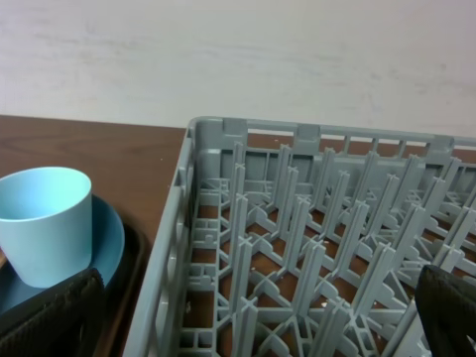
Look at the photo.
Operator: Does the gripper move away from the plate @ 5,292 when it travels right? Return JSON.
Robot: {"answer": true}
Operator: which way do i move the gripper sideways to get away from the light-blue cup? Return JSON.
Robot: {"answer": "right"}
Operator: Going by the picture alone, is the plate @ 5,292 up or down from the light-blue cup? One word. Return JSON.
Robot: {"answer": "down"}
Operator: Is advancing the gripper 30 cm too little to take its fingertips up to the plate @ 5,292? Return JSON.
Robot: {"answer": false}
